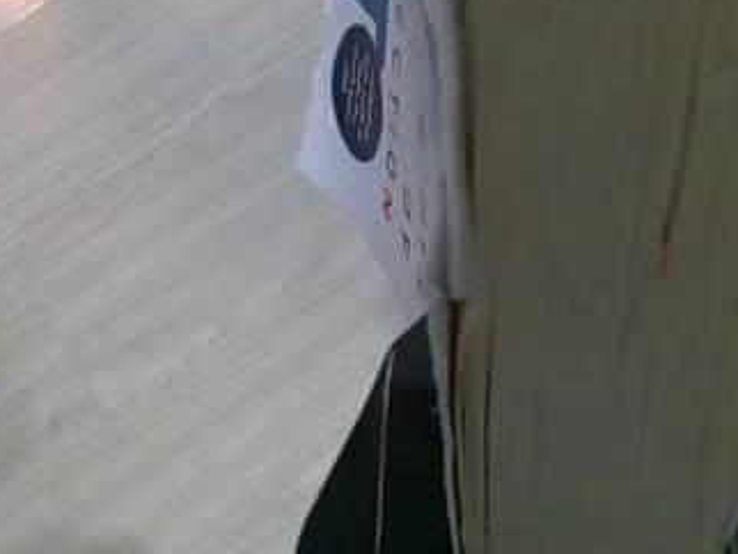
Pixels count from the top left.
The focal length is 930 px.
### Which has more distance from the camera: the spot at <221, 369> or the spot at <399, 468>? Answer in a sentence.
The spot at <221, 369> sits farther back.

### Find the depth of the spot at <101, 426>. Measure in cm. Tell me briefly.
72.6 cm or so.

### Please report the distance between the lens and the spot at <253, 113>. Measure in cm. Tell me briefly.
Roughly 77.9 cm from the viewpoint.

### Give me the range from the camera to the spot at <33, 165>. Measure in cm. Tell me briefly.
Close to 79.8 cm.

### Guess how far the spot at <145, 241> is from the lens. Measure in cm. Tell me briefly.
75.8 cm or so.

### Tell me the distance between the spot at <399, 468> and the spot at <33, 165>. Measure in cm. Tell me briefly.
Roughly 78.4 cm.

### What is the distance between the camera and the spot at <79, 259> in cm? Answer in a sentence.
It's 76.2 cm away.

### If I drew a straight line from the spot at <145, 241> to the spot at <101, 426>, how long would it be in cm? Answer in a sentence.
That's roughly 14.7 cm.

